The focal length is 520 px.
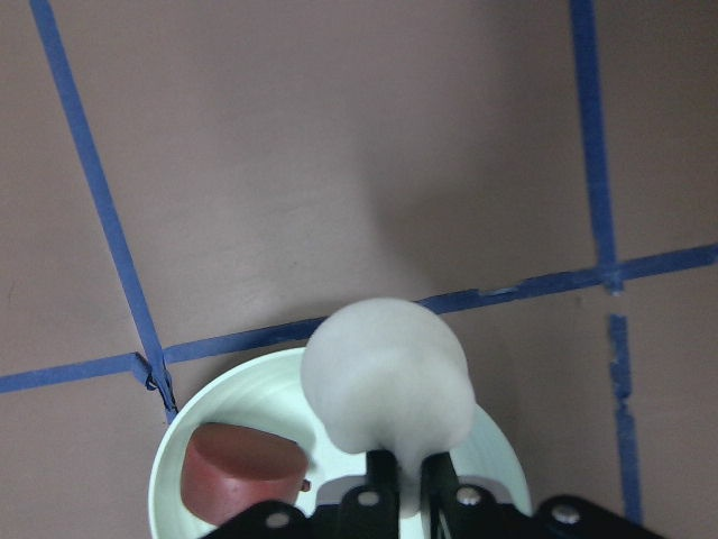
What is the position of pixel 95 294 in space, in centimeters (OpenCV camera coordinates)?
(-14.1, 1.2, 27.6)

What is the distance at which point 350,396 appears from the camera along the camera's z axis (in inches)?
5.54

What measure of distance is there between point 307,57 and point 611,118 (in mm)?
140

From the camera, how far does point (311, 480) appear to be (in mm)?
286

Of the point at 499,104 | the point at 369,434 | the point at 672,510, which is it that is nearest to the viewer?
the point at 369,434

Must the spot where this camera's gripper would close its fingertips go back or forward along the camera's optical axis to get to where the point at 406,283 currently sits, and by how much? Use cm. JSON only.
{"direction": "forward", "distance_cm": 10.0}

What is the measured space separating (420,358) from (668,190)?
170 millimetres

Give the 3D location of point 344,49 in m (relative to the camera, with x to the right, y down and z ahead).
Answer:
(-0.008, -0.101, 0.236)

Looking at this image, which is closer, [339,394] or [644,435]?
[339,394]

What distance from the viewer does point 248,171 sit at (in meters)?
0.25

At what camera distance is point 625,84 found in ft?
0.75

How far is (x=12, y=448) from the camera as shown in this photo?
30.4 cm

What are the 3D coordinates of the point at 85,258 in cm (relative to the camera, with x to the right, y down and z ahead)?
(-14.4, -0.7, 27.2)

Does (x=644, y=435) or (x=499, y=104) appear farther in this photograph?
(x=644, y=435)

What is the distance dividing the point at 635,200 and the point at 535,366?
0.306ft

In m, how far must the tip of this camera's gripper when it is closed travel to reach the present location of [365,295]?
0.11

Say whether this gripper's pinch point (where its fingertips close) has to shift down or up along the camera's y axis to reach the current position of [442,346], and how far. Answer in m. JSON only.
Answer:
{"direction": "up", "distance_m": 0.035}

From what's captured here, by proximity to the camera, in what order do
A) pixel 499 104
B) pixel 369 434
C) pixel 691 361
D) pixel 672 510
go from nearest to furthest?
pixel 369 434, pixel 499 104, pixel 691 361, pixel 672 510

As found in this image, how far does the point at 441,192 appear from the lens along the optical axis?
0.815 feet

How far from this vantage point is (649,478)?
27.6 centimetres

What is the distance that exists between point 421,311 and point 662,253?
0.493 feet

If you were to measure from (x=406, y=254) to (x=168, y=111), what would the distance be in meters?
0.13

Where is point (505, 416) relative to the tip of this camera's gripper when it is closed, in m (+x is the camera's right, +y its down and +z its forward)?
(0.063, 0.018, 0.113)

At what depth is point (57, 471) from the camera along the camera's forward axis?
305mm

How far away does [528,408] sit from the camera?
0.889 ft

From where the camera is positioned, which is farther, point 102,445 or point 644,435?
point 102,445

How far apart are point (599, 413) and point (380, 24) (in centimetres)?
22.0
